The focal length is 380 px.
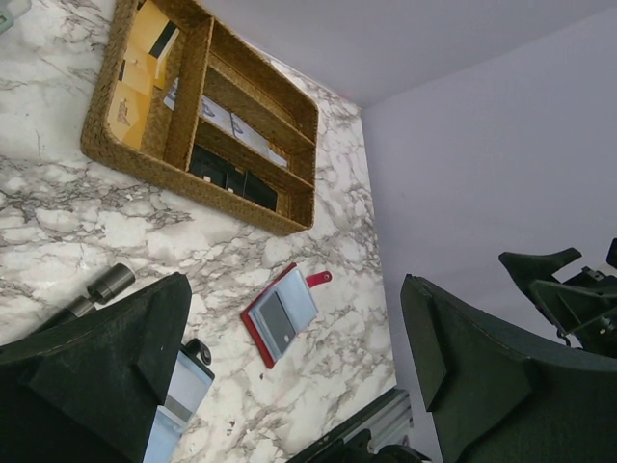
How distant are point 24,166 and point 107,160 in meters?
0.08

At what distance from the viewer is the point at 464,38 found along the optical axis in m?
0.76

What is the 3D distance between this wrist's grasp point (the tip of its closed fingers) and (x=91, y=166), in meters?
0.38

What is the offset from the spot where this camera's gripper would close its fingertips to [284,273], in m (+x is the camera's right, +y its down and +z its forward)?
(-0.040, 0.046, 0.506)

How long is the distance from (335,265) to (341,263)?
0.03 meters

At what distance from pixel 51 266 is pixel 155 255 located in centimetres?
11.4

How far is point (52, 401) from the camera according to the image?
73 mm

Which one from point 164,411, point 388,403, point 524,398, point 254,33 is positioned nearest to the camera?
point 524,398

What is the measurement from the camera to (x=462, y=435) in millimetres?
96

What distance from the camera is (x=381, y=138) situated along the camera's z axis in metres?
1.00

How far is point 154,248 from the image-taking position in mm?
467

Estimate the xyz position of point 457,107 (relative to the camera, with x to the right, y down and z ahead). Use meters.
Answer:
(0.341, -0.301, 0.881)

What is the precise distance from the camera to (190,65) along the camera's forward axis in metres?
0.51

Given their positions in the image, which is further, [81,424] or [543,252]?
[543,252]

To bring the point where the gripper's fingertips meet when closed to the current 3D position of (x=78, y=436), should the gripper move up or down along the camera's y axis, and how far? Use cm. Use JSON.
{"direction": "down", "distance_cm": 2.5}

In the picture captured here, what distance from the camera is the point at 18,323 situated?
0.34 meters

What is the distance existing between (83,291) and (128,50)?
301 millimetres

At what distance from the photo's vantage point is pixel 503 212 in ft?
2.68

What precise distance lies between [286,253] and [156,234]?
24.9 centimetres

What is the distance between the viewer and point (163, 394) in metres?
0.13

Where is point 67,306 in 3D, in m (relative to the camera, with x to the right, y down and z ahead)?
(-0.236, 0.068, 0.362)

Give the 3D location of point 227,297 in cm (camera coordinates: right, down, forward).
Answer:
(-12.2, 8.8, 54.5)

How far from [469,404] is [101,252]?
422 millimetres

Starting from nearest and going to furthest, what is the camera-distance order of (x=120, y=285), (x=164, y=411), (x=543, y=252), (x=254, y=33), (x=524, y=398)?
(x=524, y=398), (x=120, y=285), (x=164, y=411), (x=254, y=33), (x=543, y=252)

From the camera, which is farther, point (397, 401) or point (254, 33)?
point (397, 401)

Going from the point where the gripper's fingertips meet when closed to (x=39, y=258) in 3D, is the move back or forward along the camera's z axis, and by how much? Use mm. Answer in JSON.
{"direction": "forward", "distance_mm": 216}

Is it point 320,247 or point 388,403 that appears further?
point 388,403
